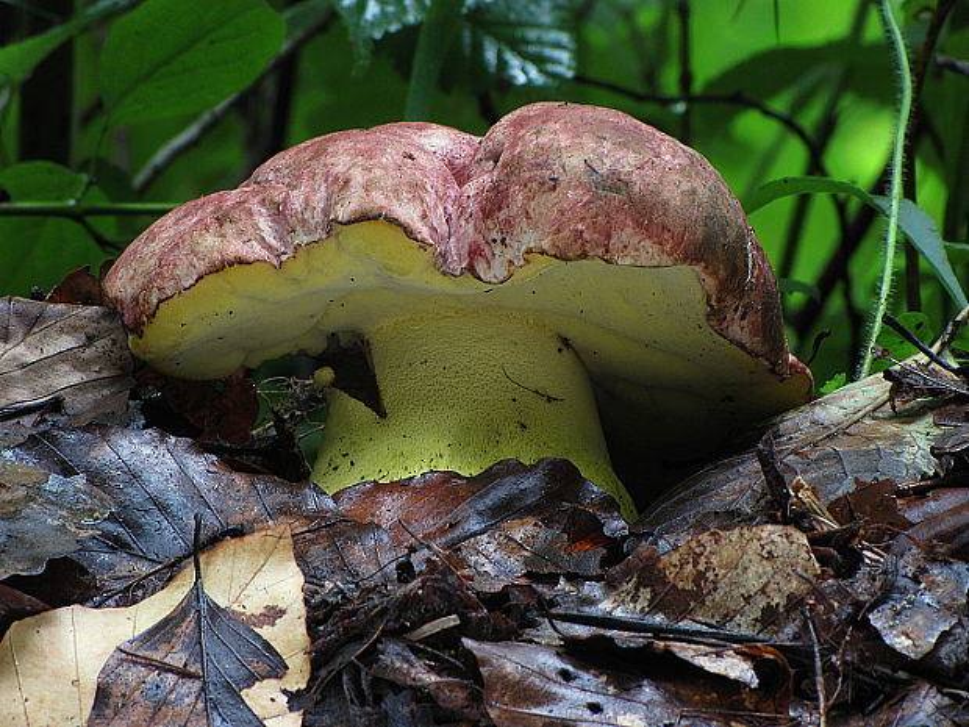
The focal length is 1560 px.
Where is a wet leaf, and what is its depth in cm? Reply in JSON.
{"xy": [805, 454], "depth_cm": 32.6}
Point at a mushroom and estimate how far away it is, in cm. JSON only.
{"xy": [480, 291], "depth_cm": 32.3}
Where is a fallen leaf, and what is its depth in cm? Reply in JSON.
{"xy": [152, 501], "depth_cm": 30.5}
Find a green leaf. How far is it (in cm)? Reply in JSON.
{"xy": [880, 204], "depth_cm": 37.7}
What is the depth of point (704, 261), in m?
0.303
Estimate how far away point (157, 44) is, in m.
0.438
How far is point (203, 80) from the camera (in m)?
0.446
